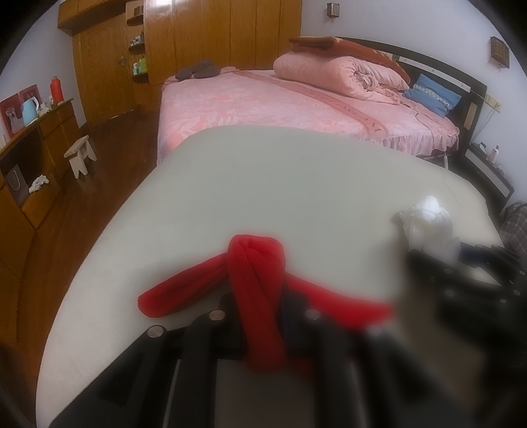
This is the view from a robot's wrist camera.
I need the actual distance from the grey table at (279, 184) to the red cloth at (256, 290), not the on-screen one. 12.8 cm
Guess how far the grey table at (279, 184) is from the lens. 19.1 cm
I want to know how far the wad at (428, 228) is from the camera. 12.8 cm
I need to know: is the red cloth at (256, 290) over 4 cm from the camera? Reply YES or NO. YES
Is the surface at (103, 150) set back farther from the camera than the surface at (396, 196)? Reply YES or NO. YES
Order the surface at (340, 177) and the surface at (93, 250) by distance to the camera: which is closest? the surface at (93, 250)
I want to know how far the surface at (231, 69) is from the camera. 133.3 cm
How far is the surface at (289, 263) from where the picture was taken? 13.7 cm
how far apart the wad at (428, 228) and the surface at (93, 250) 29.2 cm
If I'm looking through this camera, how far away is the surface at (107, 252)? 13.3 cm
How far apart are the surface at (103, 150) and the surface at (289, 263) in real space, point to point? 226.0 cm
